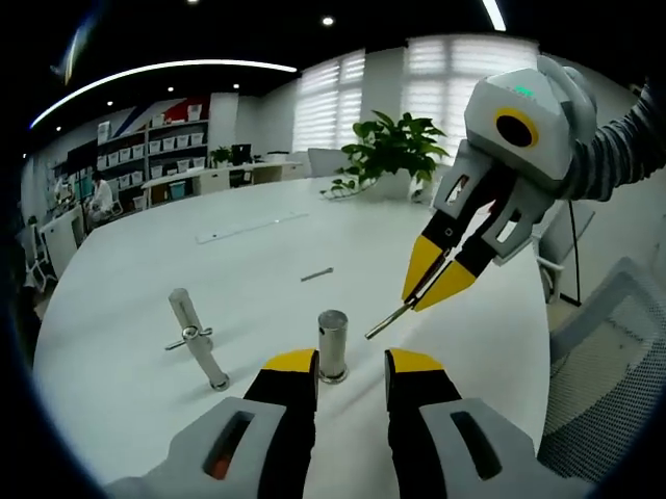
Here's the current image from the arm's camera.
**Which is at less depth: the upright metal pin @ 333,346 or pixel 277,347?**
upright metal pin @ 333,346

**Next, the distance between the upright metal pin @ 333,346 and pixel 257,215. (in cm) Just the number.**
49.5

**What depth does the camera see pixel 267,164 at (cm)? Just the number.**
285.3

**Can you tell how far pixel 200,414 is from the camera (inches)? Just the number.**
4.2

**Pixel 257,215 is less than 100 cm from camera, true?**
Yes

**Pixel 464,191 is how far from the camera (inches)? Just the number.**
5.3

